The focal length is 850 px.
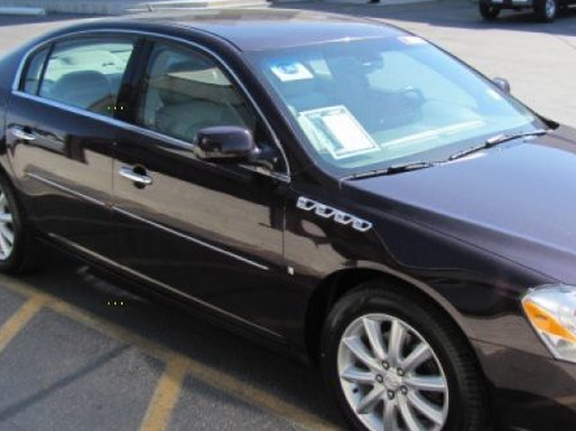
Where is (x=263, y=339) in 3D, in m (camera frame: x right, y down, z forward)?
(-0.11, 0.55, 3.80)

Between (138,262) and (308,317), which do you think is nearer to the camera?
(308,317)

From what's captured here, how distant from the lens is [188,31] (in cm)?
425

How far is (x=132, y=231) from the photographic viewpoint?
435cm

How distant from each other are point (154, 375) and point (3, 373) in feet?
2.43

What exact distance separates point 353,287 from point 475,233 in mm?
582

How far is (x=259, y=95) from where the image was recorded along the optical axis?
12.4 feet

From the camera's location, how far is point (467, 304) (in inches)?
116

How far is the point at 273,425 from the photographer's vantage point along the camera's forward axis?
3.68 m

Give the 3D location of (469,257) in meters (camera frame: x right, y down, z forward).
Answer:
(0.64, 0.15, 2.98)

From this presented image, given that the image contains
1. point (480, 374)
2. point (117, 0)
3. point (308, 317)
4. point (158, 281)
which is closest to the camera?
point (480, 374)

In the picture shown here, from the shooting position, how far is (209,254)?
392cm

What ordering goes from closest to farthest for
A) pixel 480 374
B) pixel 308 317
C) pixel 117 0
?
pixel 480 374 < pixel 308 317 < pixel 117 0

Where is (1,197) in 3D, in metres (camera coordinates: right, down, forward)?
(-1.73, -0.11, 5.38)

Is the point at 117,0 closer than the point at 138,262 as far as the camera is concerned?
No

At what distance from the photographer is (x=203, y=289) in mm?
4012

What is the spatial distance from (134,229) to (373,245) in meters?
1.55

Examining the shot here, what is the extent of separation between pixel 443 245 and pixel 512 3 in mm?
19363

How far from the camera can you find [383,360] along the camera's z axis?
10.7 feet

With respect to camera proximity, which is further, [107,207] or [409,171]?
[107,207]

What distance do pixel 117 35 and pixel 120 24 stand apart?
0.32 ft

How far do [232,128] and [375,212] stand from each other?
751 millimetres

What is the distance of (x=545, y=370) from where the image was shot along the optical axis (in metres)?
2.80
